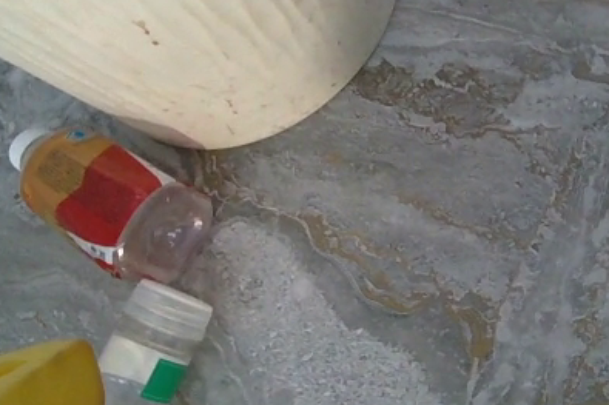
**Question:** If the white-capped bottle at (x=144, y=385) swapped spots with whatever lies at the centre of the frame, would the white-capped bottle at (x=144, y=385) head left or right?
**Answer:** right

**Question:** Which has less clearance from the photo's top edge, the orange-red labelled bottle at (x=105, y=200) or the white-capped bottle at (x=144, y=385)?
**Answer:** the orange-red labelled bottle

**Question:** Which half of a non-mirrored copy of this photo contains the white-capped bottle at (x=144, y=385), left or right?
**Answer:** left

